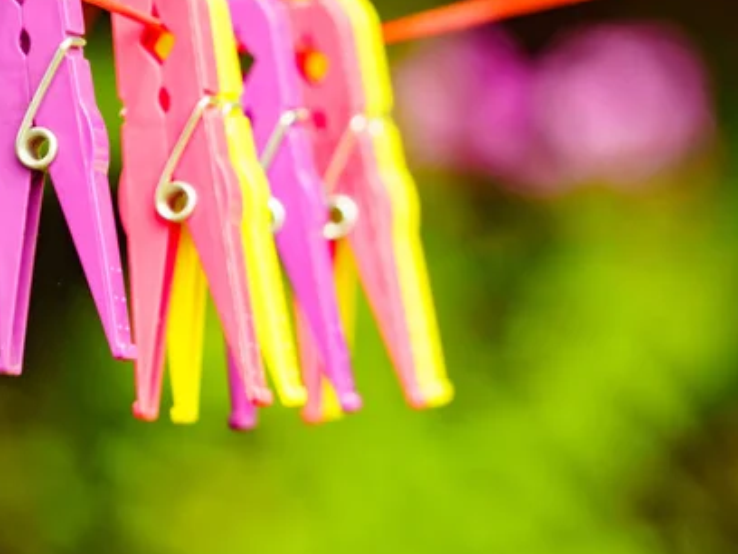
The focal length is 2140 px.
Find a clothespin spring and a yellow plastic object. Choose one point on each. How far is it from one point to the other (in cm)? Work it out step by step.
Clothespin spring: pixel (40, 133), depth ≈ 32.8 cm
Yellow plastic object: pixel (255, 210), depth ≈ 34.1 cm
Gap across the image ≈ 3.5 cm
Depth gap = 34.1 − 32.8 = 1.3 cm
Straight-line distance = √(gap across the image² + depth gap²) = √(3.5² + 1.3²) = 3.7 cm
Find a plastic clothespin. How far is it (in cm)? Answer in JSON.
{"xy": [40, 124], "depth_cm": 32.9}
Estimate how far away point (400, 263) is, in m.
0.366
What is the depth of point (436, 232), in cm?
46.5
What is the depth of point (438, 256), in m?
0.464
